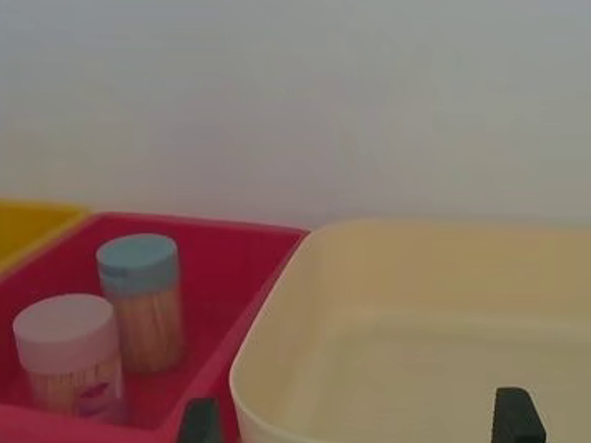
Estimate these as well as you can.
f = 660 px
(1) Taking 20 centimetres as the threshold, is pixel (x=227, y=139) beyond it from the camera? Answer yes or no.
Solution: Yes
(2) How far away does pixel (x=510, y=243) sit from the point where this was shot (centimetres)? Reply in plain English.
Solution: The distance from the camera to pixel (x=510, y=243) is 45.2 centimetres.
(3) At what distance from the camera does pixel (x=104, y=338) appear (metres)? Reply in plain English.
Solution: From the viewpoint of this photo, pixel (x=104, y=338) is 0.326 metres away.
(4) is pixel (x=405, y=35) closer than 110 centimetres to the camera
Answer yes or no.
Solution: Yes
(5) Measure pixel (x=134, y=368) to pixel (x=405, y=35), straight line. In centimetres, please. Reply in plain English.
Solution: Straight-line distance, pixel (x=134, y=368) to pixel (x=405, y=35): 29.2 centimetres.
